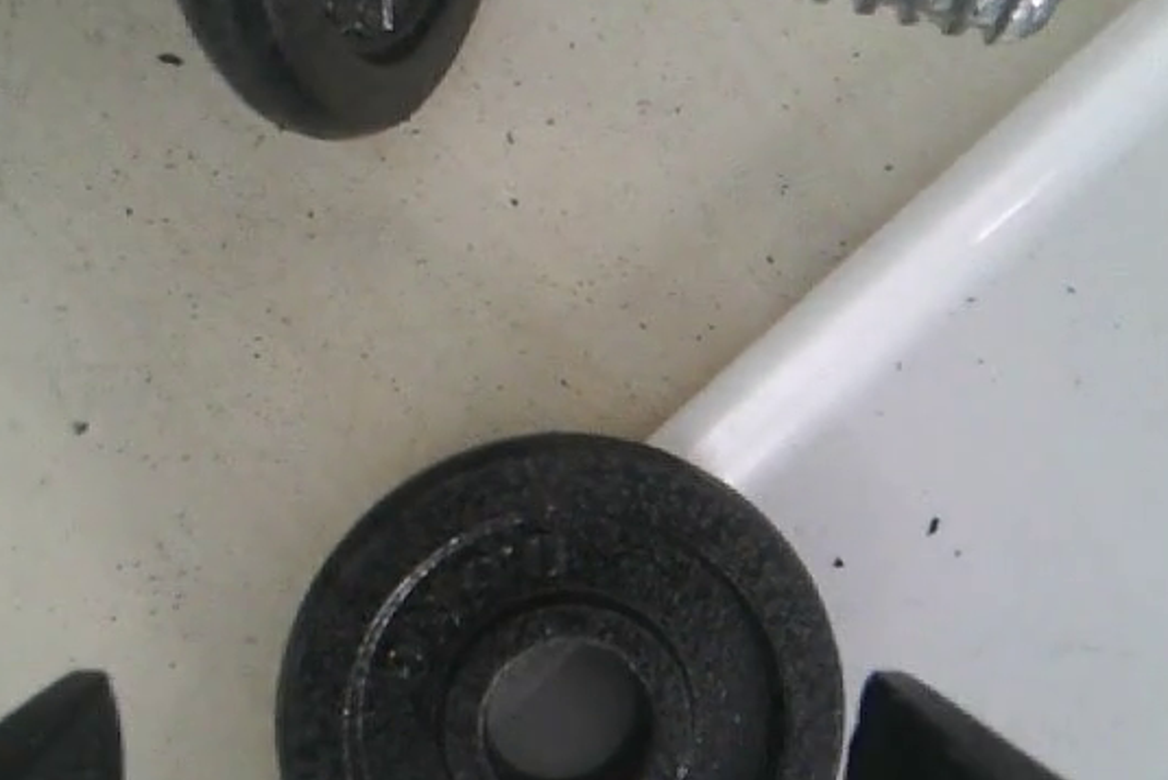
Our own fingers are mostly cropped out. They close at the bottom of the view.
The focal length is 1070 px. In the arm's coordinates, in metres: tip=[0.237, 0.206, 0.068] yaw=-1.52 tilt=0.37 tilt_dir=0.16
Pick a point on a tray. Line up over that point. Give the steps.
Tray: at (1112, 418)
Spot straight below the gripper: (499, 671)
Gap right in the picture ≈ 0.103 m
Gap up in the picture ≈ 0.042 m
Picture right, in the arm's axes = (cos(yaw), sin(yaw)) = (cos(-1.52), sin(-1.52)) = (0.051, -0.999)
Picture up, in the arm's axes = (-sin(yaw), cos(yaw)) = (0.999, 0.051)
Move = gap right × picture right + gap up × picture up = 0.103 × (0.051, -0.999) + 0.042 × (0.999, 0.051) = (0.047, -0.101) m
Target = tip + move = (0.237, 0.206) + (0.047, -0.101) = (0.284, 0.105) m
Distance to move = √(0.047² + (-0.101)²) = 0.111 m
Lined up before moving (within 0.02 m)? 0.111 ≥ 0.02, so no
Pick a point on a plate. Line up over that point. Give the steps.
Plate: at (559, 713)
Spot straight below the gripper: (499, 671)
Gap right in the picture ≈ 0.011 m
Gap up in the picture ≈ -0.010 m
Picture right, in the arm's axes = (cos(yaw), sin(yaw)) = (cos(-1.52), sin(-1.52)) = (0.051, -0.999)
Picture up, in the arm's axes = (-sin(yaw), cos(yaw)) = (0.999, 0.051)
Move = gap right × picture right + gap up × picture up = 0.011 × (0.051, -0.999) + (-0.010) × (0.999, 0.051) = (-0.009, -0.011) m
Target = tip + move = (0.237, 0.206) + (-0.009, -0.011) = (0.228, 0.195) m
Distance to move = √((-0.009)² + (-0.011)²) = 0.014 m
Lined up before moving (within 0.02 m)? 0.014 < 0.02, so yes
